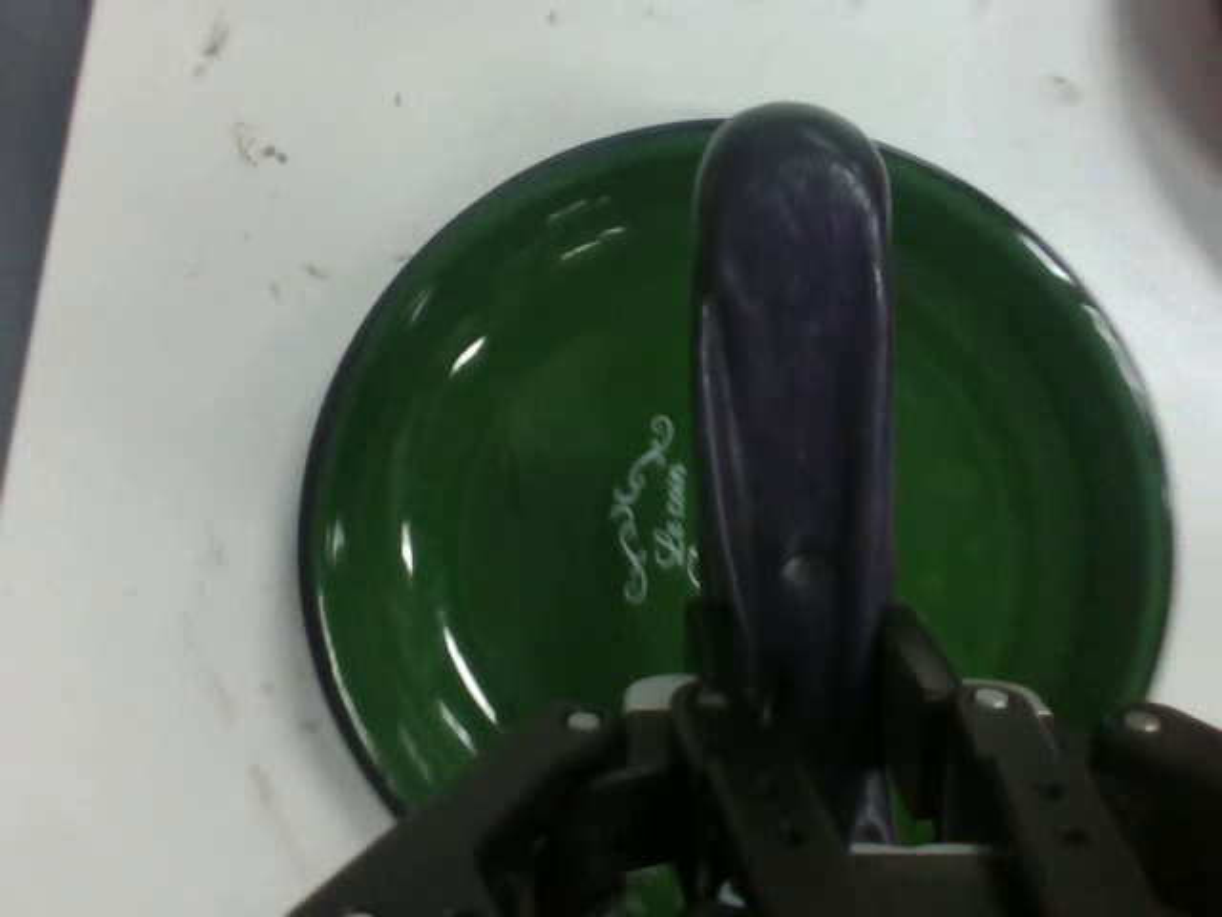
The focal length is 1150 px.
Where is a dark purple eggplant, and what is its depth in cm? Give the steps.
Position in the image: (791, 182)
Opposite edges: (791, 105), (796, 740)
Apparent size = √((796 - 791)² + (740 - 105)²) = 635 px
Real size ≈ 9.6 cm
Depth = focal length × real size / apparent size = 1150 × 9.6 / 635 = 17.4 cm
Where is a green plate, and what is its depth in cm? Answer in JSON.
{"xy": [506, 405], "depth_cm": 32.8}
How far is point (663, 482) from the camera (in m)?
0.325
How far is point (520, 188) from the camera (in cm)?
31.4
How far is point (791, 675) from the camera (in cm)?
17.5
